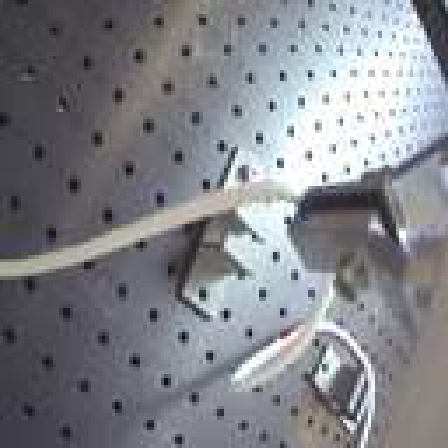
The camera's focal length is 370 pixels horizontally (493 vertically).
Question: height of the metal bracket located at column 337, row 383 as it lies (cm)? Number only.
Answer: 2.9

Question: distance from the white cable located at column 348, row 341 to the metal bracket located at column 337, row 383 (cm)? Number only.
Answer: 3.4

